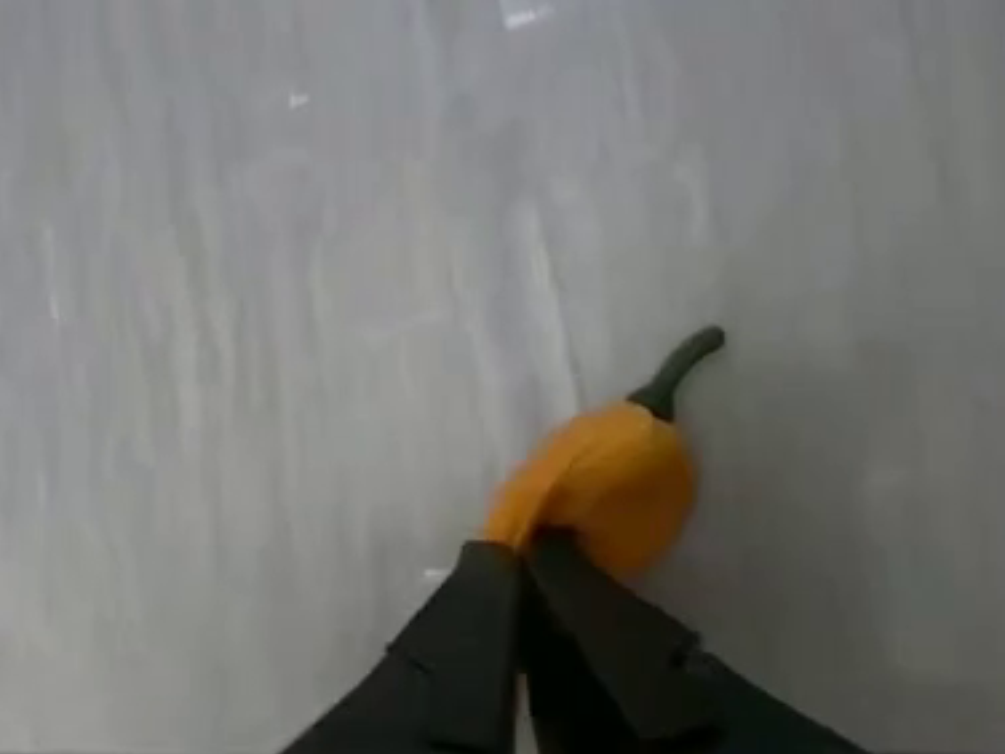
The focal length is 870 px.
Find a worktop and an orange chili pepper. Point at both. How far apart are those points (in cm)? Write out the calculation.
Worktop: pixel (68, 266), depth ~ 11.7 cm
Orange chili pepper: pixel (597, 485), depth ~ 9.9 cm
Offset across the image ~ 7.4 cm
Depth offset = 11.7 - 9.9 = 1.8 cm
Straight-line distance = sqrt(offset across the image**2 + depth offset**2) = sqrt(7.4**2 + 1.8**2) = 7.6 cm
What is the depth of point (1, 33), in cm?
11.9
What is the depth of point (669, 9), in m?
0.097
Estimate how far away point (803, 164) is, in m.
0.093
